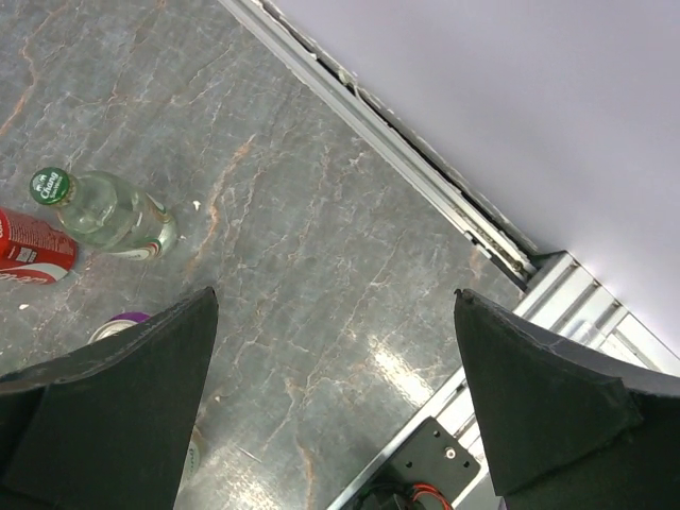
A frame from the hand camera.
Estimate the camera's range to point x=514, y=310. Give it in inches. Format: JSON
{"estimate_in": 17.1}
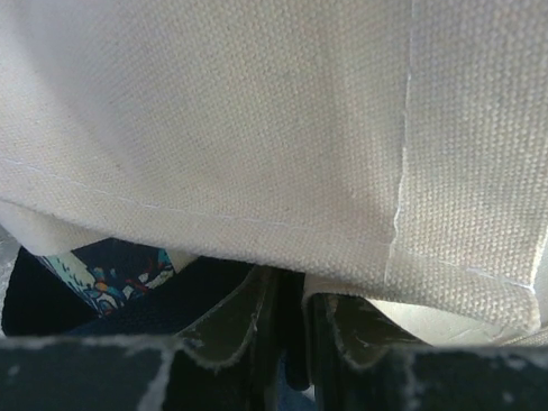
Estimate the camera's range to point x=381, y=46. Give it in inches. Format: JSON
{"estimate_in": 3.0}
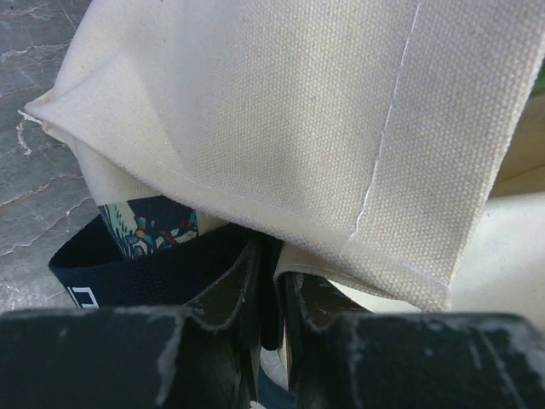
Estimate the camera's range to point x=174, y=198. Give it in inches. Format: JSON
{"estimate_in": 4.3}
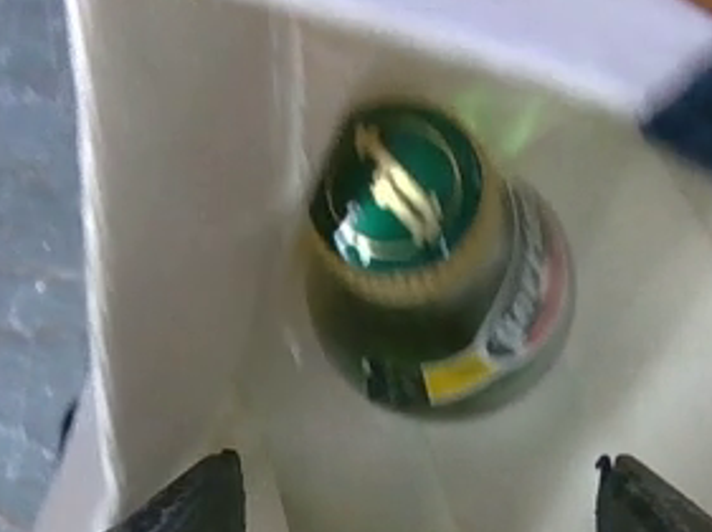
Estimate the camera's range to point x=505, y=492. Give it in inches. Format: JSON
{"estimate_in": 11.9}
